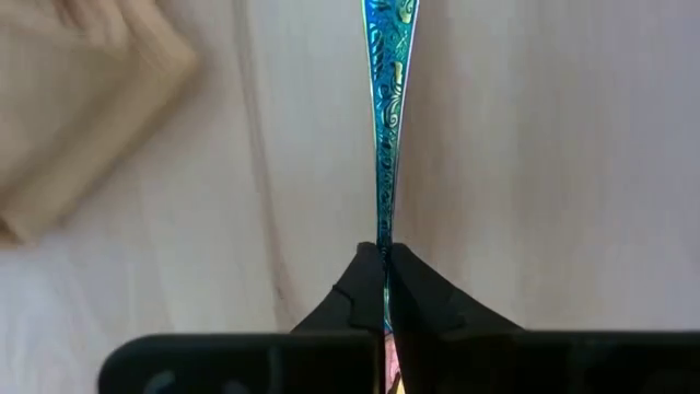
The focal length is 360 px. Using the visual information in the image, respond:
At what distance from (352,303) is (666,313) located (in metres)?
0.126

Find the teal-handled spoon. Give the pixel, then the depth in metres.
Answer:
(385, 120), 0.090 metres

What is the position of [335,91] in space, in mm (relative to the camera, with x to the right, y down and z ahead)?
(-6, -36, 117)

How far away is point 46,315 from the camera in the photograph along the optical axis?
0.147 m

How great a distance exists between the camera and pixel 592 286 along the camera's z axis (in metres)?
0.124

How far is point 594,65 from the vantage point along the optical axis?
0.109m

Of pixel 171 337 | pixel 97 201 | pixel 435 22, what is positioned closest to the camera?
pixel 171 337

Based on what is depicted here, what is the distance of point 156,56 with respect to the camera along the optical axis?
0.099 metres

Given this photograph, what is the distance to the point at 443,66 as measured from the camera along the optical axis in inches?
4.44

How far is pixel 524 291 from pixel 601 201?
4.0cm

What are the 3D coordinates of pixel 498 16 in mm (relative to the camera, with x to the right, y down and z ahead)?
(45, -57, 108)

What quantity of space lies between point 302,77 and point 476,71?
2.21 inches

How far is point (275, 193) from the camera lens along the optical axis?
0.127 metres

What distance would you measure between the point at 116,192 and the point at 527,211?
14.9 centimetres

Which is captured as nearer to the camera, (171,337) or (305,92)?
(171,337)

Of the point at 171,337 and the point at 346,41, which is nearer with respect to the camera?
the point at 171,337

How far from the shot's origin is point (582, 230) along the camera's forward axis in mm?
120

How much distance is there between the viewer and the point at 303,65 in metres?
0.116
